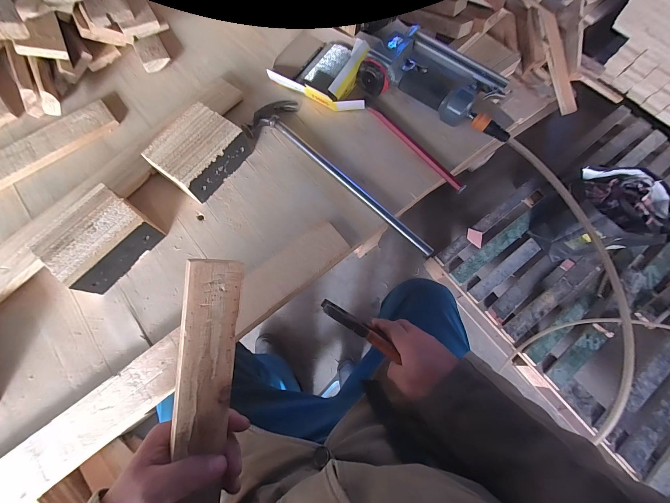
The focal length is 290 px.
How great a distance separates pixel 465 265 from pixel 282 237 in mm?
719

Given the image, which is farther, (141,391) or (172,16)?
(172,16)

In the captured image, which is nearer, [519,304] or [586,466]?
[586,466]

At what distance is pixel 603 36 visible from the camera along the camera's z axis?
119.5cm

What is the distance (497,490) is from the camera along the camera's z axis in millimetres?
290

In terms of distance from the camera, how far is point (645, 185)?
0.81 metres

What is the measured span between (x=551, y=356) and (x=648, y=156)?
0.85 meters

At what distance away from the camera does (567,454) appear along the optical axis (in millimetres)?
283

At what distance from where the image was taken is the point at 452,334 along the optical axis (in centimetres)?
52.6

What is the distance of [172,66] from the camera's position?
53.6 cm

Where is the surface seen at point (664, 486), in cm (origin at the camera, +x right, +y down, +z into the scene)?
(87.9, 62.5, 76.7)

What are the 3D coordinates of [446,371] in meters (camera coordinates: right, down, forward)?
(0.135, 0.146, 0.350)

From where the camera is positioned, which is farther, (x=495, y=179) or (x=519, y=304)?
(x=495, y=179)

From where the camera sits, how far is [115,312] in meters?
0.40

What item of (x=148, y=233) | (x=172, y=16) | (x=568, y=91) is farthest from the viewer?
(x=568, y=91)

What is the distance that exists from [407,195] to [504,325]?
26.06 inches

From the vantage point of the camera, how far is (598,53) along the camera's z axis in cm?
120.1

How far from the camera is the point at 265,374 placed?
66.5 centimetres

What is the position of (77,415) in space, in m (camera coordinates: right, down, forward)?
(-0.311, 0.198, 0.347)

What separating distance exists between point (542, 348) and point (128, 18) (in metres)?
1.24

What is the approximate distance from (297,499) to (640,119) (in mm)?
1597

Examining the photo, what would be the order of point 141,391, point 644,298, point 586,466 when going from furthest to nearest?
point 644,298 > point 141,391 > point 586,466

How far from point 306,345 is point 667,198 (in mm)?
1119
